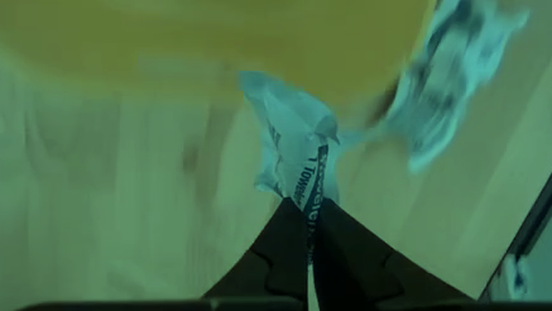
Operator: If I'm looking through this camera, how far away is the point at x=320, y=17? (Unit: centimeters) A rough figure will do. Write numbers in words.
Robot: nineteen centimetres
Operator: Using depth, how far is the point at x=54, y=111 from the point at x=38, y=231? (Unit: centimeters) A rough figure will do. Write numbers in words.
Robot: eight centimetres
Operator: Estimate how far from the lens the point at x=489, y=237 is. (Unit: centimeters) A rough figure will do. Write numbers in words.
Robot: twenty-eight centimetres
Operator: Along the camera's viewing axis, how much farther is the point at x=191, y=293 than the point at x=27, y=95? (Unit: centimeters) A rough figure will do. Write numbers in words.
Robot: eight centimetres
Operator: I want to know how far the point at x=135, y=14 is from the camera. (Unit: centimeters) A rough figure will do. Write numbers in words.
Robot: eighteen centimetres
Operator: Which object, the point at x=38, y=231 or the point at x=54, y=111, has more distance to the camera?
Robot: the point at x=38, y=231
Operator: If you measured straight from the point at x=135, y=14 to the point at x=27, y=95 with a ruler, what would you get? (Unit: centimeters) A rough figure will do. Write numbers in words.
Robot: seven centimetres
